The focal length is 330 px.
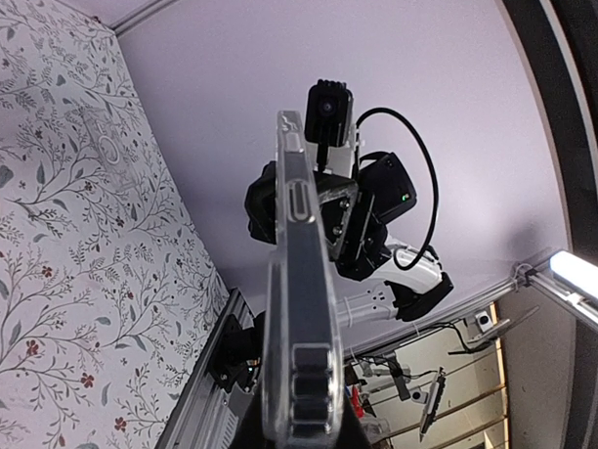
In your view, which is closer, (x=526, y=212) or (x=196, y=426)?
(x=196, y=426)

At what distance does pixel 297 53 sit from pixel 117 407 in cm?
73.0

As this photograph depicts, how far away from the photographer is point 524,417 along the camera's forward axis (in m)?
3.565

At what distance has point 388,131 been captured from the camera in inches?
28.28

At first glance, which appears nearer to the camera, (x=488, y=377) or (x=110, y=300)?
(x=110, y=300)

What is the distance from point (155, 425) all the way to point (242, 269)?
480 millimetres

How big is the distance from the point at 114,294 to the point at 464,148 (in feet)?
2.541

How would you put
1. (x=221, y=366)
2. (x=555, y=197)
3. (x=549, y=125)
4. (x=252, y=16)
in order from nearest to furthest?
1. (x=221, y=366)
2. (x=252, y=16)
3. (x=555, y=197)
4. (x=549, y=125)

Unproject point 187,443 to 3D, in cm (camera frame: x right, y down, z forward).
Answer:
(-15.3, 30.0, 37.2)

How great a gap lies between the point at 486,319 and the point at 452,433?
5280 millimetres

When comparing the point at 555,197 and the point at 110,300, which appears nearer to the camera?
the point at 110,300

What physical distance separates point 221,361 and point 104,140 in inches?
17.03

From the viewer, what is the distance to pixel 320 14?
25.94 inches

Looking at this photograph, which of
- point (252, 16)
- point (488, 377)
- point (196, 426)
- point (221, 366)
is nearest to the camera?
point (196, 426)

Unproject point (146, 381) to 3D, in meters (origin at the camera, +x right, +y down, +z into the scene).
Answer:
(-0.195, 0.200, 0.365)

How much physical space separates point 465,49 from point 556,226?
21.81 inches

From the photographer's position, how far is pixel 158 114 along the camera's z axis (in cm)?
71.2

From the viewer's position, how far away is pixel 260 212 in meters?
0.225

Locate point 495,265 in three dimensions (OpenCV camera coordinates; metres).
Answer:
(0.533, 0.113, 0.792)

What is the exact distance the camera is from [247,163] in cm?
73.8

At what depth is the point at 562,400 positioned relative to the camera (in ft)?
8.652

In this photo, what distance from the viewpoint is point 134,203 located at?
0.513 metres

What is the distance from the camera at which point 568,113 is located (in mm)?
1826
